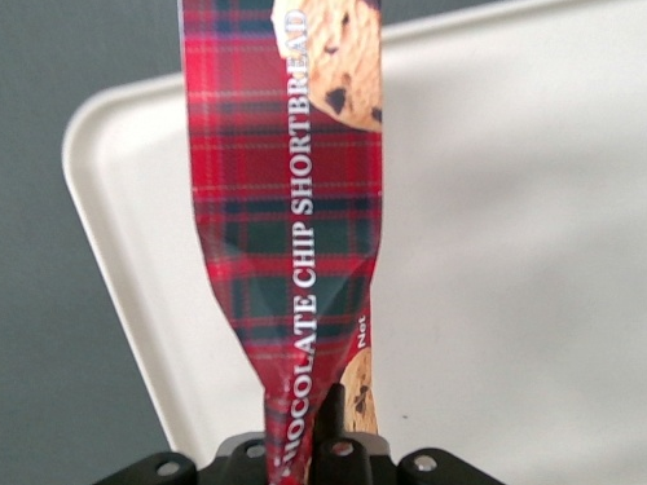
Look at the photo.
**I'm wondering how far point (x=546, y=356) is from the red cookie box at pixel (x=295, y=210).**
The 3D distance between the red cookie box at pixel (x=295, y=210) and point (x=546, y=356) comes to 7.8 inches.

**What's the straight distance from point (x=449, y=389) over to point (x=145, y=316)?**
In the real scene, point (x=449, y=389) and point (x=145, y=316) are separated by 6.2 inches, point to point.

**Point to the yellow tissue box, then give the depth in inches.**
I don't see a yellow tissue box.

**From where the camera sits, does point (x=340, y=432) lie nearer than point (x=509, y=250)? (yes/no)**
yes

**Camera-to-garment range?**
I don't see any garment in this image.

